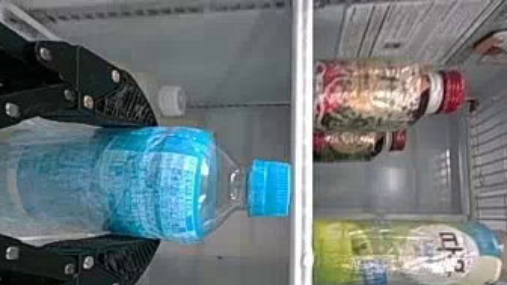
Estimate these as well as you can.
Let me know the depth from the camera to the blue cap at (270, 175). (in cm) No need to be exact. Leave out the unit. 18
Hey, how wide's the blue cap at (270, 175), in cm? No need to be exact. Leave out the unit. 2
